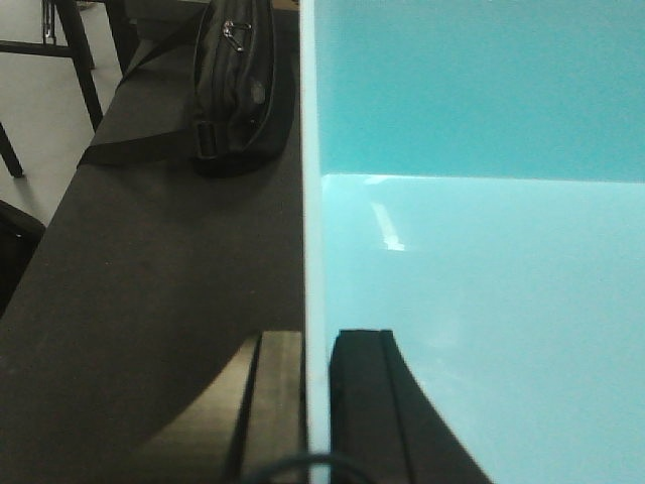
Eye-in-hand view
(1) Give the depth of the blue bin at x=484, y=304 relative to the camera.
Solution: ~21.2 cm
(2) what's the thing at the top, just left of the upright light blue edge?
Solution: It's a black bag with a strap and a zipper.
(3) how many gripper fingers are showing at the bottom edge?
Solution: Two fingers.
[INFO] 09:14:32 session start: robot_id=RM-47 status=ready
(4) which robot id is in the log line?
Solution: RM-47
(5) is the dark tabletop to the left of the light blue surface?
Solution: Yes, it is.
